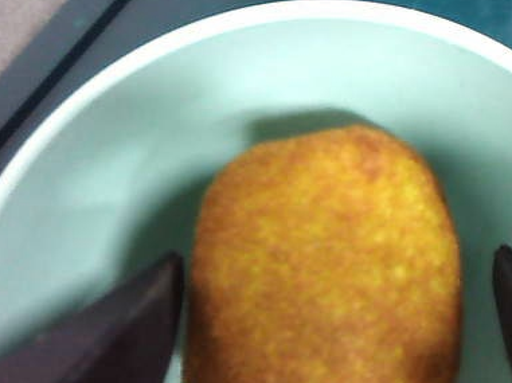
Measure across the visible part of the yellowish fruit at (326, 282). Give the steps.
Physical size ~ 5.1 cm
Opposite edges: (188, 282), (460, 282)
Size in the image = 460 - 188 = 272 px
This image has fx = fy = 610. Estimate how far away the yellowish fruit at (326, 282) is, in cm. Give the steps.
Distance = focal length * physical size / size in the image = 610 * 5.1 / 272 = 11.4 cm
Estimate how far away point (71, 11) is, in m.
0.162
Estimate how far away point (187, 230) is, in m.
0.145
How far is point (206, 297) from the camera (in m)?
0.111
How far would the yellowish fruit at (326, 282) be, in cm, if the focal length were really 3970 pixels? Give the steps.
Distance = focal length * physical size / size in the image = 3970 * 5.1 / 272 = 74.4 cm
